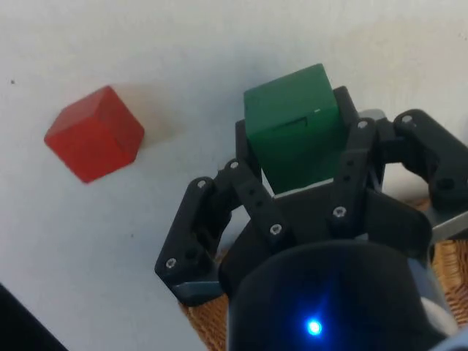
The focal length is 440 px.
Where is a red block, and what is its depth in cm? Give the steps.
Position in the image: (95, 135)
Edges: (64, 162), (129, 111)
Apparent size = √((129 - 64)² + (162 - 111)²) = 83 px
Physical size ≈ 6.5 cm
Distance from the camera = focal length × physical size / apparent size = 440 × 6.5 / 83 = 34.5 cm
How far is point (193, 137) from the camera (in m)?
0.384
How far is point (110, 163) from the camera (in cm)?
34.0
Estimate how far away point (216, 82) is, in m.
0.353
